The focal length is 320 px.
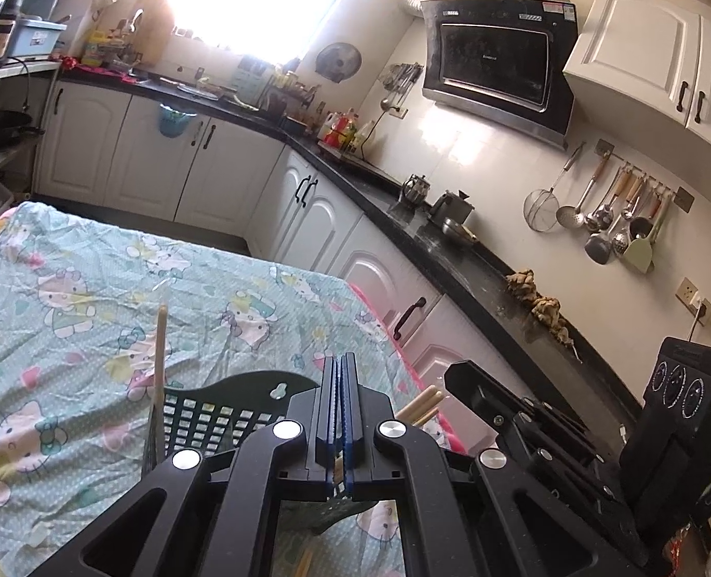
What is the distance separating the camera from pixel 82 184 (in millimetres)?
1052

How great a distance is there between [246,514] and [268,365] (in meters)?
0.39

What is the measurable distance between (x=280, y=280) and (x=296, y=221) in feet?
2.33

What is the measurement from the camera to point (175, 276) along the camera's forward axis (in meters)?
0.45

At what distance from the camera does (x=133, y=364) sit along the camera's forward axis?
290 mm

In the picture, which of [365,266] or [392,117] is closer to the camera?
[365,266]

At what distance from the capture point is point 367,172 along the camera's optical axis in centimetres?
123.9

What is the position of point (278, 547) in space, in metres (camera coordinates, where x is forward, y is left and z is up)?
(0.220, 0.067, -0.242)

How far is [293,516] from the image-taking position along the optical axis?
0.668ft

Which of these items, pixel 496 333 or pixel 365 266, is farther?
pixel 365 266

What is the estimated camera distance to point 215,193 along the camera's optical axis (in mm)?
1466

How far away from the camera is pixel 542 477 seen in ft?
0.30

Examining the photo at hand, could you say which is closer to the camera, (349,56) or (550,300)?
(550,300)

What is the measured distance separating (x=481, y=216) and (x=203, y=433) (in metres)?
1.27

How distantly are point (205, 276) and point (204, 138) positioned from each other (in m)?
1.12

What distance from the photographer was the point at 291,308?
55.0cm

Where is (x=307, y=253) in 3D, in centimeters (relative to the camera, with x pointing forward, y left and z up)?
(115.4, 17.5, 12.8)

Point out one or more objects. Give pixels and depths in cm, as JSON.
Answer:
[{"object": "crumpled cotton cloth", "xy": [75, 325], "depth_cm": 27.1}, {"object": "strainer", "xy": [571, 216], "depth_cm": 91.4}]
